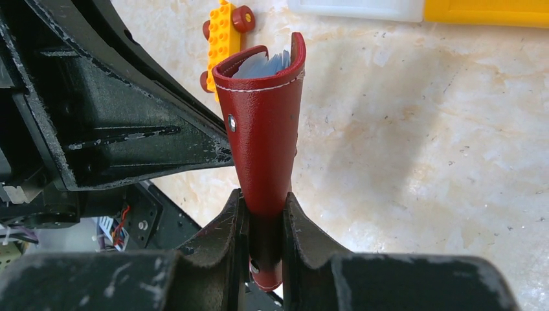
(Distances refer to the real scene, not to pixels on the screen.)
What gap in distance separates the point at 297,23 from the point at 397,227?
0.729ft

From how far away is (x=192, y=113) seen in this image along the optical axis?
5.44 inches

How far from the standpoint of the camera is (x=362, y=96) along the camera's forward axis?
248 mm

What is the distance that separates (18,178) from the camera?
0.116m

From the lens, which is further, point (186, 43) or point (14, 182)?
point (186, 43)

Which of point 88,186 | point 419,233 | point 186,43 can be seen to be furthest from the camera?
point 186,43

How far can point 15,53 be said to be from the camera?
0.099 meters

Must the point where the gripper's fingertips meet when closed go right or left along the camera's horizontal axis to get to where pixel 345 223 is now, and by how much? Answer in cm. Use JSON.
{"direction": "right", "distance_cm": 6.7}

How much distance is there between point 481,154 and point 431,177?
0.119 feet

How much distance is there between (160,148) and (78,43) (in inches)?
2.20

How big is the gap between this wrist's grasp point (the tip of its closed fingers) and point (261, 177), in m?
0.050

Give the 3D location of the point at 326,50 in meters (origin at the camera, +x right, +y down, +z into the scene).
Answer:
(0.051, -0.104, 0.272)

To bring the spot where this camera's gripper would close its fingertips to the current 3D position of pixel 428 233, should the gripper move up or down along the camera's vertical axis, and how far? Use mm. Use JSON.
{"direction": "down", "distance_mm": 37}

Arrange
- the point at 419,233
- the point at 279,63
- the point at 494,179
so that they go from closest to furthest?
the point at 279,63
the point at 494,179
the point at 419,233

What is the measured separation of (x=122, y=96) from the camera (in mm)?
125

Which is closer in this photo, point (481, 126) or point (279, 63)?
point (279, 63)

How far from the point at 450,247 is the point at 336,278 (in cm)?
21.5

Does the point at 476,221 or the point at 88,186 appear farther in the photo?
the point at 476,221

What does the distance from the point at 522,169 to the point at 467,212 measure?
4.4cm

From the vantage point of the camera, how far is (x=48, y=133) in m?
0.116

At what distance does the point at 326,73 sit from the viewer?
27.0 centimetres

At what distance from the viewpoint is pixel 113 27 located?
0.428 feet

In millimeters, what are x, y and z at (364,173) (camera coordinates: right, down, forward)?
(78, 14, 242)

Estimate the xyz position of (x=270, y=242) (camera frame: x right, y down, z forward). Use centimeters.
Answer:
(-0.2, 3.6, 11.9)

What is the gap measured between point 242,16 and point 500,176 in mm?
281

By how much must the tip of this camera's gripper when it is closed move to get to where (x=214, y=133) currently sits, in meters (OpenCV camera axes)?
(-0.026, -0.033, -0.008)

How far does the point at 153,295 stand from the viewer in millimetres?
31
